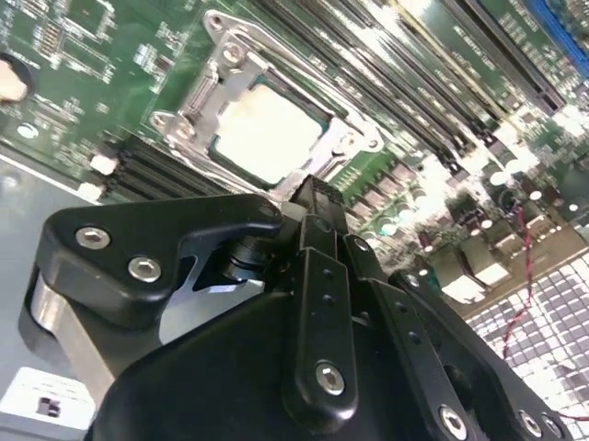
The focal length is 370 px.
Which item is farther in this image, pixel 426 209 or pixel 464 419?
pixel 426 209

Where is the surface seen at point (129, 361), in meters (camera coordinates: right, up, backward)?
(-0.030, -0.026, -0.066)

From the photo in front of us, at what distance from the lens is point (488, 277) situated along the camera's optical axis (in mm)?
217

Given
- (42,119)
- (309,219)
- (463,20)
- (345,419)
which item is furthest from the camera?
(42,119)

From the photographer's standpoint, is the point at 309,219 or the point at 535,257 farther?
the point at 535,257

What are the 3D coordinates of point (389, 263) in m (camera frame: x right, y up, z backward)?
(0.066, -0.031, -0.251)

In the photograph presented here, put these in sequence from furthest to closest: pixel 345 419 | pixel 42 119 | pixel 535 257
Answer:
pixel 535 257
pixel 42 119
pixel 345 419

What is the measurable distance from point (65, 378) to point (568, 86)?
0.261m

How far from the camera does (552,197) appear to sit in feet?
0.671

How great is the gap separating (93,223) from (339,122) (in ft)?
0.433

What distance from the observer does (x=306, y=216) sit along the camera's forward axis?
0.126m

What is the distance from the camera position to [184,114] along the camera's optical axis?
0.177m

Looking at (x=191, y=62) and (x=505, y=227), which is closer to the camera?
(x=191, y=62)

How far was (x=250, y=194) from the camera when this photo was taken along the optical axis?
4.61 inches

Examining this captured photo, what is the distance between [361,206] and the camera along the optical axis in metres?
0.214

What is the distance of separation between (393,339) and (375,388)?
12mm

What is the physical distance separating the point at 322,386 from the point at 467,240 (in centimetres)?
20.2

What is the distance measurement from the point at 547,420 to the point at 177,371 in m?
0.084

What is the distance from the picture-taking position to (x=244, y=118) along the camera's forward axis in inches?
6.92

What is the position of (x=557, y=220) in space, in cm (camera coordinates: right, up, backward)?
(15.4, -0.2, -21.0)

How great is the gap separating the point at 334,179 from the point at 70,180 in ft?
0.494

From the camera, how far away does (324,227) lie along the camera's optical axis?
126 mm

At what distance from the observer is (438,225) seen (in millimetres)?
229
